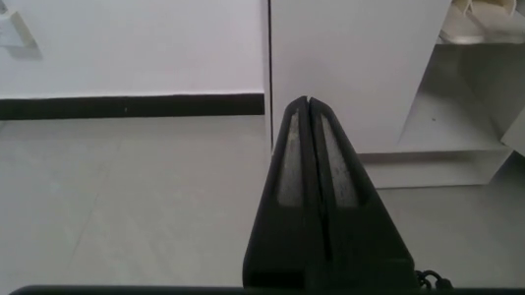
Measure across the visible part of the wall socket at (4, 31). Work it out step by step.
Real size ~ 8.1 cm
Edge pixels: (2, 14), (7, 46)
Size in pixels = sqrt((7 - 2)**2 + (46 - 14)**2) = 32 px
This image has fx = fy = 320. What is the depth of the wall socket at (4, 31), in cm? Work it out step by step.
Distance from the camera = focal length * real size / size in pixels = 320 * 8.1 / 32 = 81.0 cm
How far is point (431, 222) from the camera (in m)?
0.771
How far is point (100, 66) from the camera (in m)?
0.873
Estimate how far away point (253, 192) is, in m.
0.814
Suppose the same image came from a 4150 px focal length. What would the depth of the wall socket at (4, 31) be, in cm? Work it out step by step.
Distance from the camera = focal length * real size / size in pixels = 4150 * 8.1 / 32 = 1050.5 cm
